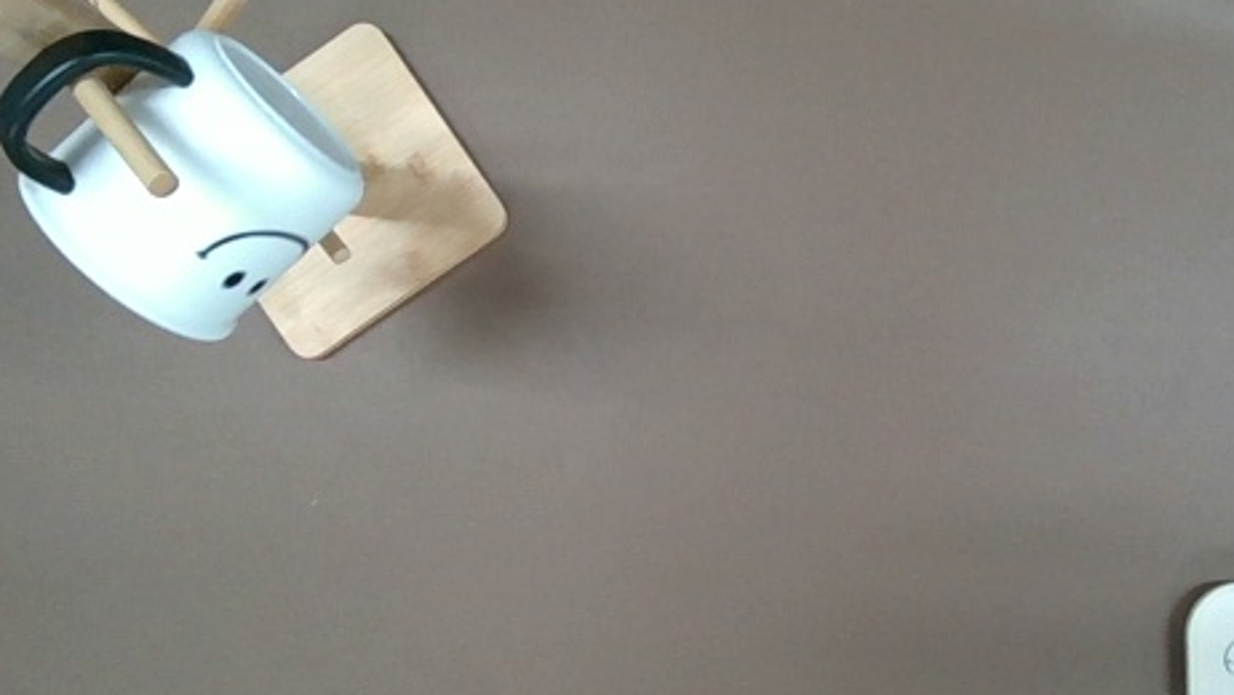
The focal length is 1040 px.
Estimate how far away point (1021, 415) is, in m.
0.67
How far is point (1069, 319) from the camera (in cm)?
66.9
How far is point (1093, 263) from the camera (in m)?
0.67
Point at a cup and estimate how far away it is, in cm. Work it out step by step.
Location: (263, 167)
Opposite edges: (68, 258), (265, 62)
Size in the image = √((265 − 68)² + (258 − 62)²) = 278 px
True size ≈ 10.0 cm
Depth = focal length × true size ÷ size in the image = 1040 × 10.0 ÷ 278 = 37.4 cm
